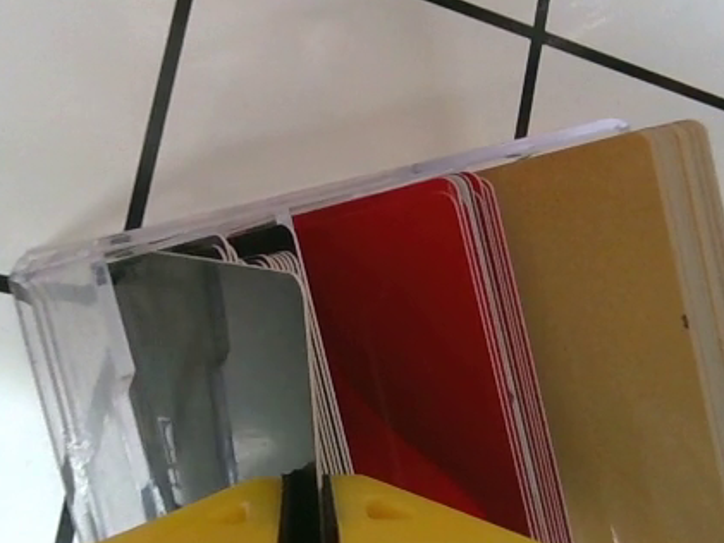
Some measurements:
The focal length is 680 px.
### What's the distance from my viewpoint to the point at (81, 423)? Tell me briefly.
151 mm from the camera.

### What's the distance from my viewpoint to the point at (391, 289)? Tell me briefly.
119 mm from the camera.

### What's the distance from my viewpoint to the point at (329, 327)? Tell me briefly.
124 mm from the camera.

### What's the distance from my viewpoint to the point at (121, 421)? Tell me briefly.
151 mm from the camera.

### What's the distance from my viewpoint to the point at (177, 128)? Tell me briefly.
161 mm from the camera.

